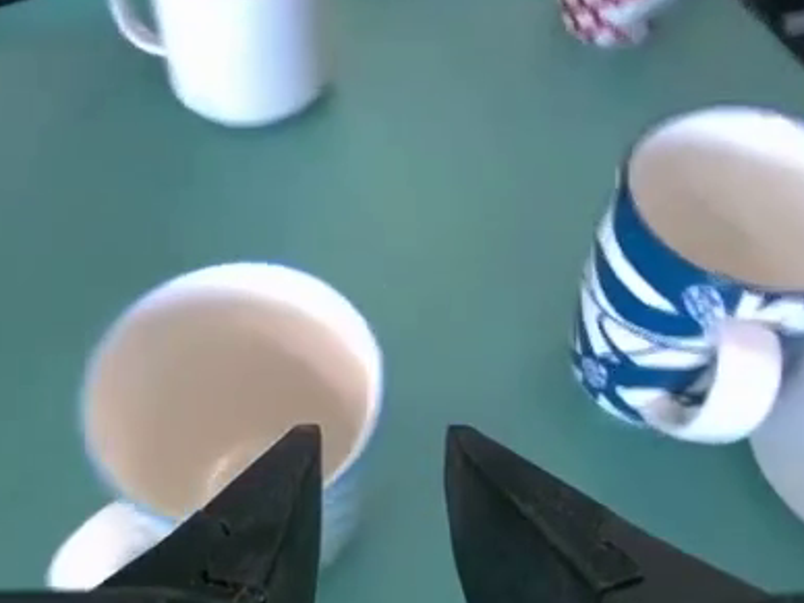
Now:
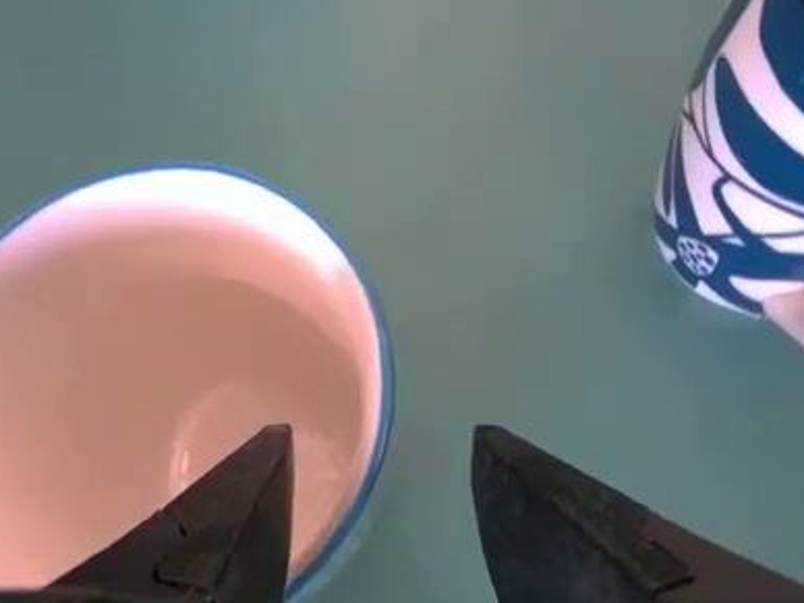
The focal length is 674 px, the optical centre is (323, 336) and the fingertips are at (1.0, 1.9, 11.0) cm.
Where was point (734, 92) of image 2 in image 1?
[603, 258]
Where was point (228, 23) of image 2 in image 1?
[278, 184]
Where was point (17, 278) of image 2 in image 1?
[157, 323]
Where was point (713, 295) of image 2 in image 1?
[608, 405]
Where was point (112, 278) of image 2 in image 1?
[215, 326]
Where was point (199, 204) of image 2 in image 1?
[271, 293]
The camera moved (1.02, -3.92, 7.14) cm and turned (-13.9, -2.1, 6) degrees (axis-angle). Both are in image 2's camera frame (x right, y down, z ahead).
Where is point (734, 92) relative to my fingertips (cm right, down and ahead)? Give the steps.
Match in image 1: (603, 258)
Lens distortion: small
Corrected for the turn = (603, 258) rotated by (13.9, 2.1, -6) degrees = (633, 48)
Disparity in x = 633 - 734 = -101 px
Pixels from centre = 633 - 323 = 310 px
Depth = (focal length * move right - pixels from centre * move ahead) / disparity = (674 * 1.02 - 310 * 7.14) / (-101) = (687.48 - 2213.4) / (-101) = -1525.92 / (-101) = 15.1 cm
Right of the camera ≈ 9.4 cm
Down from the camera ≈ -5.5 cm
From the fingertips = (right, down, depth) - fingertips = (9.4, -5.5, 15.1) - (1.0, 1.9, 11.0) = (8.4, -7.4, 4.1) cm
Between the fingers? no
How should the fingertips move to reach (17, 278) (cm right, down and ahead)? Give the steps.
Match in image 1: (157, 323)
Lens distortion: small
Corrected for the turn = (157, 323) rotated by (13.9, 2.1, -6) degrees = (169, 173)
Disparity in x = 169 - 17 = 152 px
Pixels from centre = 169 - 323 = -154 px
Depth = (focal length * move right - pixels from centre * move ahead) / disparity = (674 * 1.02 - (-154) * 7.14) / 152 = (687.48 - (-1099.56)) / 152 = 1787.04 / 152 = 11.8 cm
Right of the camera = (x - centre x) * depth / focal length = (17 - 323) * 11.8 / 674 = -5.4 cm
Down from the camera = (y - centre y) * depth / focal length = (278 - 336) * 11.8 / 674 = -1.0 cm
From the fingertips = (right, down, depth) - fingertips = (-5.4, -1.0, 11.8) - (1.0, 1.9, 11.0) = (-6.4, -2.9, 0.8) cm
Between the fingers? no
